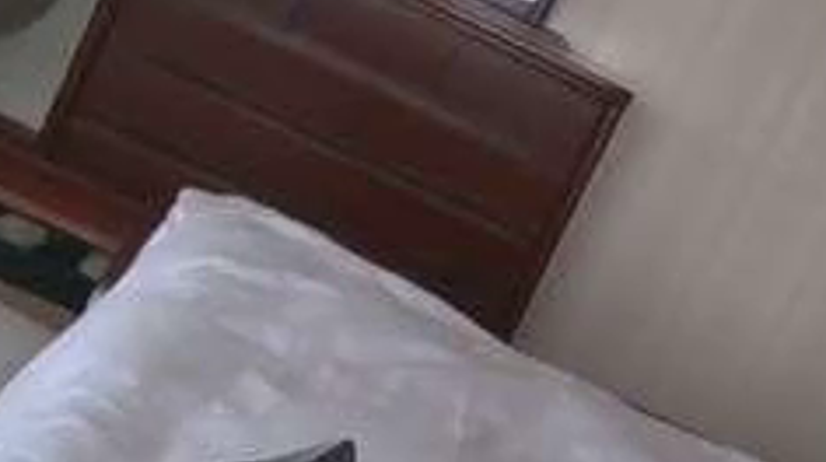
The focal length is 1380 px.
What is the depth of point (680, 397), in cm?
373.7
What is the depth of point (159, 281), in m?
1.36
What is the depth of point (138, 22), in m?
3.02
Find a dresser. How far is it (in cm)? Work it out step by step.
Position in the image: (260, 61)
Edges: (102, 4), (572, 211)
Span in the image = sqrt((572 - 102)^2 + (211 - 4)^2) = 514 px
Actual span ≈ 113.3 cm
Distance = focal length * actual span / span in the image = 1380 * 113.3 / 514 = 304.2 cm
